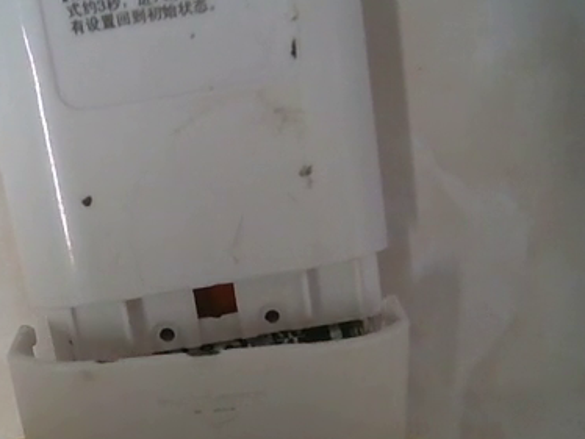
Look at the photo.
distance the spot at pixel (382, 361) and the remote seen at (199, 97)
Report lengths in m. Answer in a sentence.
That's roughly 0.043 meters.
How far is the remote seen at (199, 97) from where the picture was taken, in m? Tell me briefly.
Approximately 0.081 meters.
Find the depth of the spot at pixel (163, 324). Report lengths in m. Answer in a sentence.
Its depth is about 0.087 meters.
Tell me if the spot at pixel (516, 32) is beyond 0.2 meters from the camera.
no
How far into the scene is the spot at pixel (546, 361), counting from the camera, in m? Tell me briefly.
Estimated at 0.116 meters.
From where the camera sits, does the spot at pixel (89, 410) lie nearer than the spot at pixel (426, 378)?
yes
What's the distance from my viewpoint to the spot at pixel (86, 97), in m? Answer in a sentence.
It's roughly 0.078 meters from the lens.
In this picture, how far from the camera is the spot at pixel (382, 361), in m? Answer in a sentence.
Its depth is about 0.084 meters.
